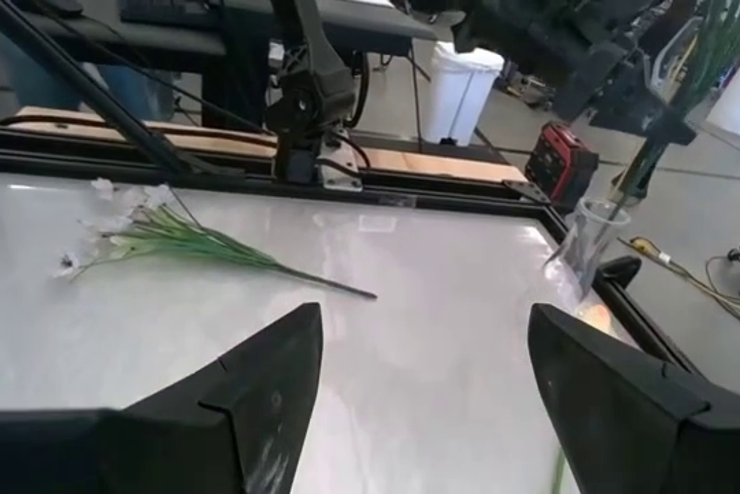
Sideways adjustment for the stem at x=281, y=268? I need it in cm. Positive means left.
12.0

how far forward along the gripper's axis is the stem at x=281, y=268 relative to the finger tips
I need it in cm.
31.7

